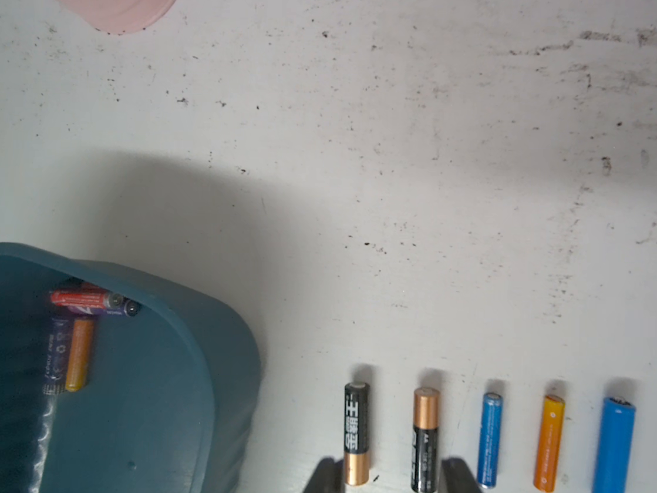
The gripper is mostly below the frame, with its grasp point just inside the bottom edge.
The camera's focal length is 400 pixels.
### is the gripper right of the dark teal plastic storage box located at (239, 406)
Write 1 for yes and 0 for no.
1

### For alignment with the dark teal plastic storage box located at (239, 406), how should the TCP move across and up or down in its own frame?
Left by 7 cm, then down by 6 cm.

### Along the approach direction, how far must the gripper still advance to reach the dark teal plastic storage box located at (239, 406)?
8 cm.

